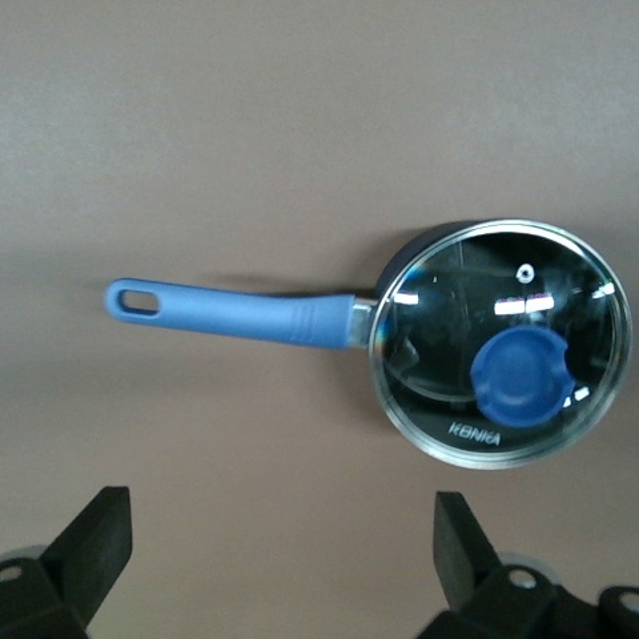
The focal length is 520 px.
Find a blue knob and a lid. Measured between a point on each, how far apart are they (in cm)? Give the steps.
Blue knob: pixel (522, 380), depth ≈ 30.2 cm
Lid: pixel (485, 372), depth ≈ 29.8 cm
Difference across the image ≈ 2.4 cm
Depth difference = 30.2 − 29.8 = 0.4 cm
Total distance = √(difference across the image² + depth difference²) = √(2.4² + 0.4²) = 2.4 cm
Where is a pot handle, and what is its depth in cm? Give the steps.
Position in the image: (289, 320)
Opposite edges: (106, 304), (350, 322)
Size in the image = √((350 − 106)² + (322 − 304)²) = 245 px
Physical size ≈ 15.9 cm
Depth = focal length × physical size / size in the image = 520 × 15.9 / 245 = 33.7 cm
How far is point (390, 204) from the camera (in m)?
0.401
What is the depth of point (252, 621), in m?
0.508
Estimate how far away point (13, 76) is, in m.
0.384
